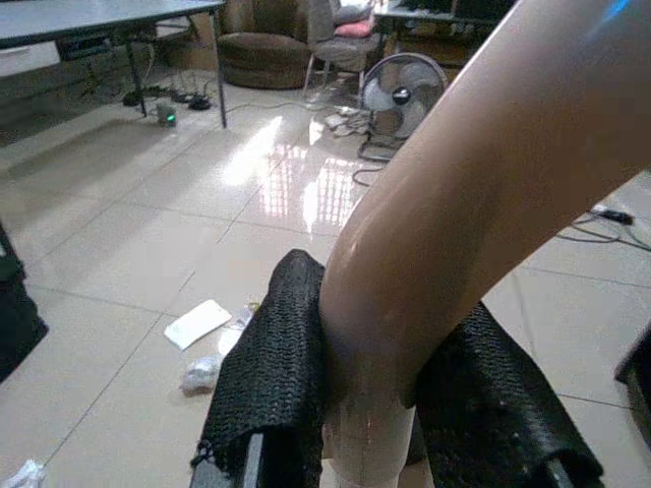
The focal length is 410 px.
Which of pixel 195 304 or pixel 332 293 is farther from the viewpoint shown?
pixel 195 304

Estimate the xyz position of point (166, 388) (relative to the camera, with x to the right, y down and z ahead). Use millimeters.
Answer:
(-362, 334, 937)

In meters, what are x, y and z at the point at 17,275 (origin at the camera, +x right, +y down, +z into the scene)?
(-0.703, 0.075, 0.941)

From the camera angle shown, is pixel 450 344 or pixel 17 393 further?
pixel 17 393

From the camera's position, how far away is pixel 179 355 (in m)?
1.008

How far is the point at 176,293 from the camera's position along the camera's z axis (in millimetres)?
1179

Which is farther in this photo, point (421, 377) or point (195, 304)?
point (195, 304)

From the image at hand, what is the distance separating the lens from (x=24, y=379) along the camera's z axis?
3.099 ft

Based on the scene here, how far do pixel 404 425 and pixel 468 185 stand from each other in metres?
0.055

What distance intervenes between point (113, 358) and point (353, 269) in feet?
3.622

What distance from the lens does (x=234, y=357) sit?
0.204 ft

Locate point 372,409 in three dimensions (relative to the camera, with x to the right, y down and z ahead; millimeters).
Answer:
(9, 30, 75)

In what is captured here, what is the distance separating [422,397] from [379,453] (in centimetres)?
3.2

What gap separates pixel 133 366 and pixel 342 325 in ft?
3.485

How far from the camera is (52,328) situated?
1.061 m

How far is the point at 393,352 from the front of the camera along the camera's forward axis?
6.4 cm

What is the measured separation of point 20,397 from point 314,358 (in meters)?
1.129

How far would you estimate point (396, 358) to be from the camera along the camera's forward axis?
0.065 meters

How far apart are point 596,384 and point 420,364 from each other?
1152 millimetres

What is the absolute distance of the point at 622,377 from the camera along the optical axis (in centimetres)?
98.7

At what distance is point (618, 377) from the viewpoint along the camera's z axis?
991mm
